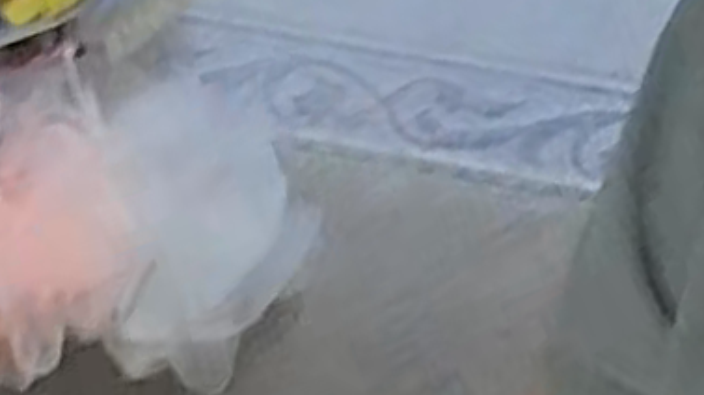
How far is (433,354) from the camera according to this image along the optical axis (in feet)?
2.972

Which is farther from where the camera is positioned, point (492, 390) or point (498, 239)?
point (492, 390)

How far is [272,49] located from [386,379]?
331mm

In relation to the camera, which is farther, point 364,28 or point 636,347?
point 364,28

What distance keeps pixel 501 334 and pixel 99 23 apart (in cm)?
39.8

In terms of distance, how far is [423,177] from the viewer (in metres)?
0.791

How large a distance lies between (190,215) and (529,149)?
0.746ft

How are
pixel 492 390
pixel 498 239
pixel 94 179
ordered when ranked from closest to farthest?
pixel 94 179, pixel 498 239, pixel 492 390

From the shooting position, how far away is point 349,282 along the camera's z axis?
872 millimetres

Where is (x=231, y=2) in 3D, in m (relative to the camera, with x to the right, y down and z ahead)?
(-0.063, -0.102, 0.650)

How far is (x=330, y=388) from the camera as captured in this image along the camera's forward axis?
0.941 meters

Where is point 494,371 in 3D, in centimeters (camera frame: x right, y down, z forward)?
(10.1, 12.4, 90.5)

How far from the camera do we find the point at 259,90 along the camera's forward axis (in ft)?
2.342

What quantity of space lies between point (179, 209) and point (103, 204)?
4.3cm

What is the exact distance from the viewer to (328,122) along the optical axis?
0.750 m

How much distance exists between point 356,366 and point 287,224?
10.32 inches

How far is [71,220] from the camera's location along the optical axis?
2.036ft

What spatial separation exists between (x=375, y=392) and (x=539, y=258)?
0.592ft

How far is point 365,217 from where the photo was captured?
2.702 ft

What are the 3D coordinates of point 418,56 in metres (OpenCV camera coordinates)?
(0.037, -0.079, 0.713)

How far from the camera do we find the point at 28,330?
63.4 centimetres

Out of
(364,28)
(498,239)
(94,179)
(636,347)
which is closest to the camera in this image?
(636,347)

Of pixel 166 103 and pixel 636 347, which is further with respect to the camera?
pixel 166 103
